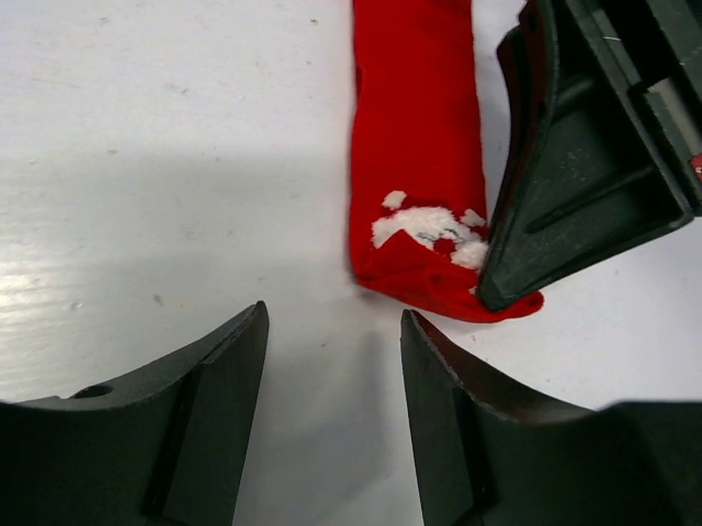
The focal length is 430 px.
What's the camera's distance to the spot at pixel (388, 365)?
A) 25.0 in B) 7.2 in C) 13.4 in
B
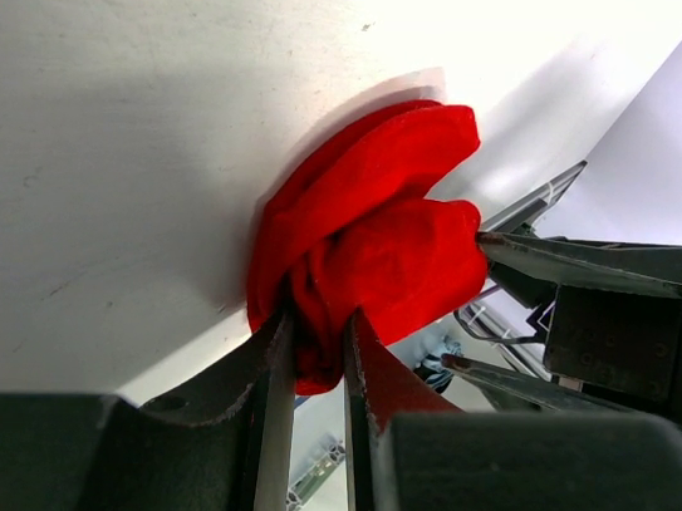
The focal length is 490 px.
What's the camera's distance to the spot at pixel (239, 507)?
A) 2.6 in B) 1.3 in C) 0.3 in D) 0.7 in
A
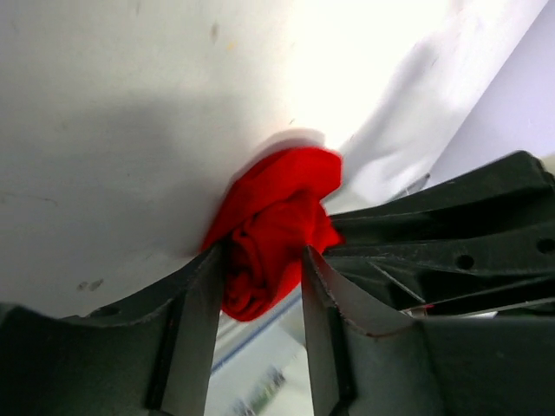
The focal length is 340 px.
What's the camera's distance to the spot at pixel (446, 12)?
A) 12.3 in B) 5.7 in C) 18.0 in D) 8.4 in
D
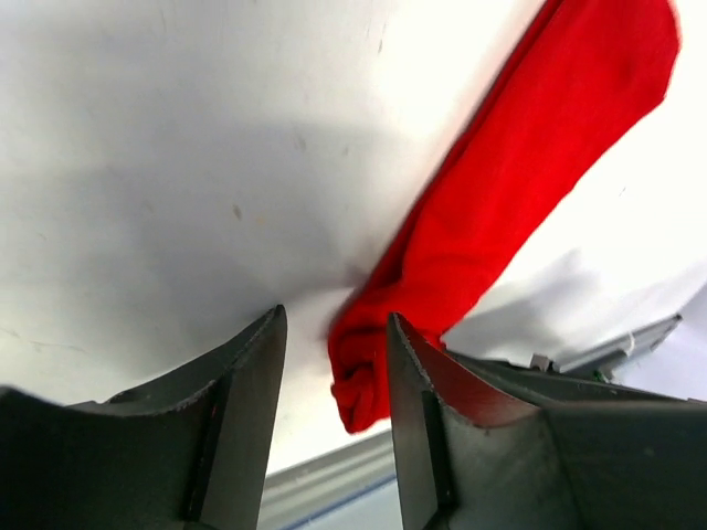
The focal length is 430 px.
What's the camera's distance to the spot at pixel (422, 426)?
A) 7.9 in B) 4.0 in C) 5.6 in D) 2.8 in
D
